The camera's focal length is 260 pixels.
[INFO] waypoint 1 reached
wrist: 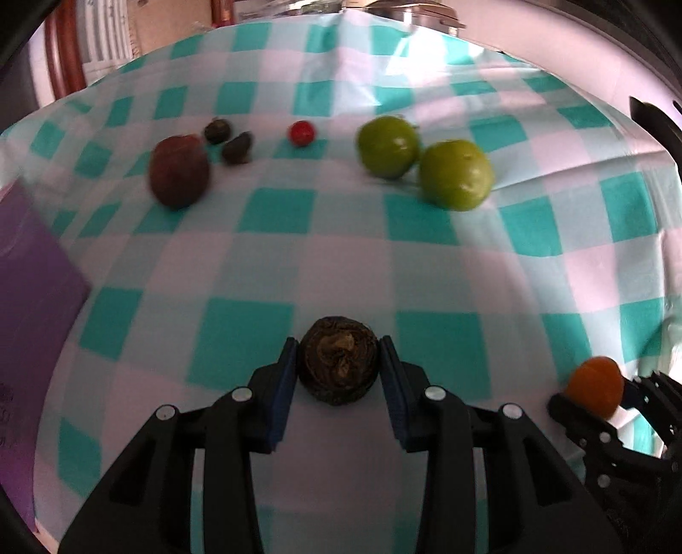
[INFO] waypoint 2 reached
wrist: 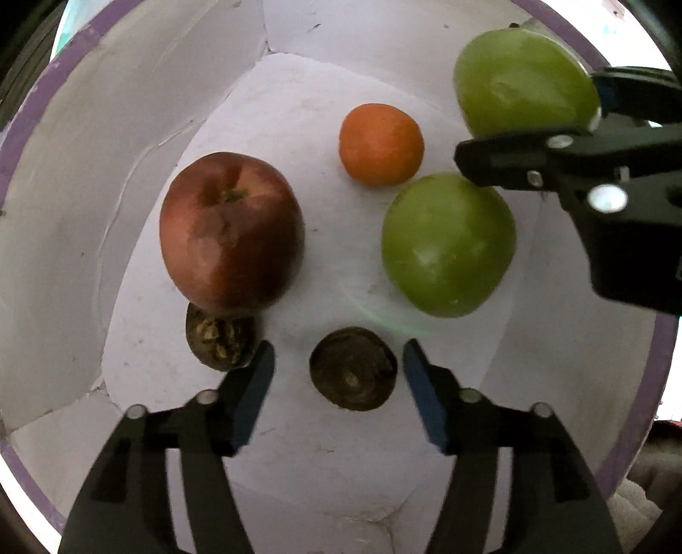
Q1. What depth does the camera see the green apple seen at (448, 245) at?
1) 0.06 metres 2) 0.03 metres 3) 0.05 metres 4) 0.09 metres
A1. 4

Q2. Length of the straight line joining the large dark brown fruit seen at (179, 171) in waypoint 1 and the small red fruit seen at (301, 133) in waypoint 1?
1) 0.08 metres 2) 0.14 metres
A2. 2

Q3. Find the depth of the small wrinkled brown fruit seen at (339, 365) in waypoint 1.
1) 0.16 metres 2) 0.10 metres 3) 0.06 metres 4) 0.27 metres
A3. 2

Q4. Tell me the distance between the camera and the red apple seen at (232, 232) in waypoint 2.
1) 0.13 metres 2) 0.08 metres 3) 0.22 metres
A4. 2

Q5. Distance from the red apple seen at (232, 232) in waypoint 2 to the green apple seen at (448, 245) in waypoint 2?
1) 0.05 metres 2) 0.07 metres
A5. 2

